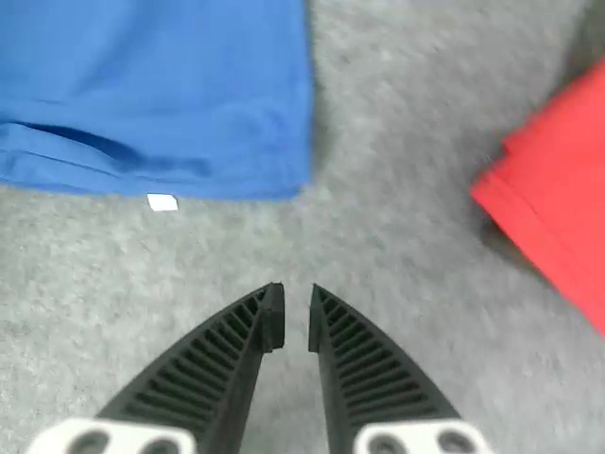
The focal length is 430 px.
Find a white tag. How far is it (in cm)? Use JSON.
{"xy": [164, 201], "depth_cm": 24.4}
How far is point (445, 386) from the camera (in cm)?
26.7
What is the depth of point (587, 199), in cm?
22.7
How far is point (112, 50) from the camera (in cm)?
22.8
